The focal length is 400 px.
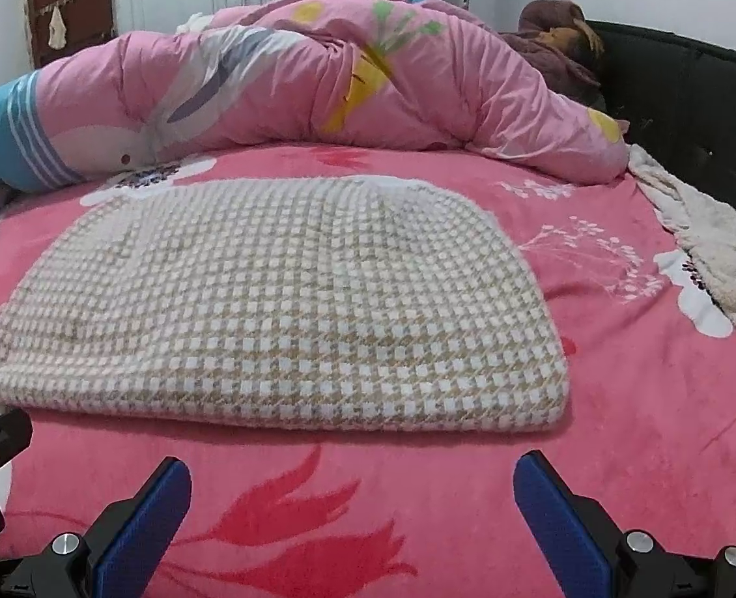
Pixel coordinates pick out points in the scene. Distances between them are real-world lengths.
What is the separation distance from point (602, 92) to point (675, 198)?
0.593 m

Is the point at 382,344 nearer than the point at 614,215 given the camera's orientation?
Yes

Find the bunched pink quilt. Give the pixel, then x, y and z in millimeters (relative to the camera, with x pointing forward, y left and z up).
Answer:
(288, 81), at (597, 127, 371)

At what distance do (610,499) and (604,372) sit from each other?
0.365 ft

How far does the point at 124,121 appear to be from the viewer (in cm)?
58.1

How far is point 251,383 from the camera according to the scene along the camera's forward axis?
0.208 m

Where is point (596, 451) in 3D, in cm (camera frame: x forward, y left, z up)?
(20.6, -14.3, -9.0)

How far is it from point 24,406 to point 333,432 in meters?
0.220

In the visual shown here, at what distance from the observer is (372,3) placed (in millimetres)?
556

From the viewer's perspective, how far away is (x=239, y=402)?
0.201 metres

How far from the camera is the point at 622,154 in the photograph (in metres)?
0.619

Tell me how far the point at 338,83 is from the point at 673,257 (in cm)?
56.7

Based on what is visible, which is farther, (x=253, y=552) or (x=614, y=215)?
(x=614, y=215)

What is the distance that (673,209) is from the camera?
1.677 feet

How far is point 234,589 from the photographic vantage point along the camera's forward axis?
5.25 inches

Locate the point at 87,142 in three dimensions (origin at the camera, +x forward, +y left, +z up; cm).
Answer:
(56.3, 50.3, 30.7)

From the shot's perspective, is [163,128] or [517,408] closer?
[517,408]

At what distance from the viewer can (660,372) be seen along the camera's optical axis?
0.260m
